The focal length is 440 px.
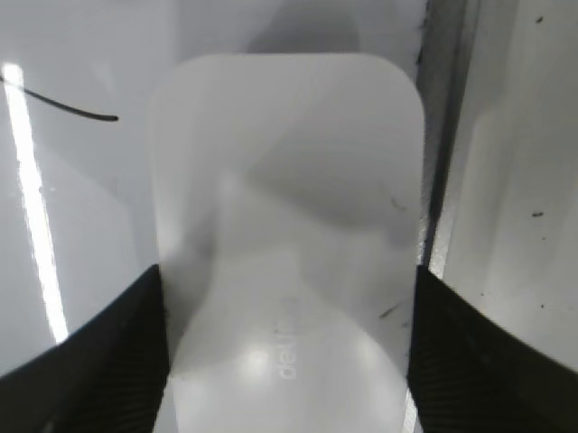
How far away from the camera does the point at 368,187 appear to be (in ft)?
0.323

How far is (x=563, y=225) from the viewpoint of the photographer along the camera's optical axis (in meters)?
0.150

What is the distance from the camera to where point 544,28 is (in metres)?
0.126

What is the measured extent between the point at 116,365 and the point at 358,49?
0.101m

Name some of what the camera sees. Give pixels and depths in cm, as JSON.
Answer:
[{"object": "eraser", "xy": [289, 199], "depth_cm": 9.9}]

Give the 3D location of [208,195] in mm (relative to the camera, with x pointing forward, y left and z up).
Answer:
(100, 19, 1)

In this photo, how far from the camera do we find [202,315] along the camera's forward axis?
10.7 centimetres

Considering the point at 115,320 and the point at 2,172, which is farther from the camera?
the point at 2,172

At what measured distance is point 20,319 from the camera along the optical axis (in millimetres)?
173

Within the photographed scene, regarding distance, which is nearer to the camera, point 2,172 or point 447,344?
point 447,344

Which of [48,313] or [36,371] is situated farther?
[48,313]

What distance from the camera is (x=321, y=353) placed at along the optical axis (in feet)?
0.352

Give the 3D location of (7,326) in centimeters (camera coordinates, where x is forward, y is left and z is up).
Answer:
(17.4, 11.1, -4.9)

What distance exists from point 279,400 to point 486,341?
0.179ft

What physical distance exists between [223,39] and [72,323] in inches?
4.82

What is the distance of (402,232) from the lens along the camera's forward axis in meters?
0.101

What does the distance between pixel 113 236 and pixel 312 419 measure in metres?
0.091

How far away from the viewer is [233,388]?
11.1cm
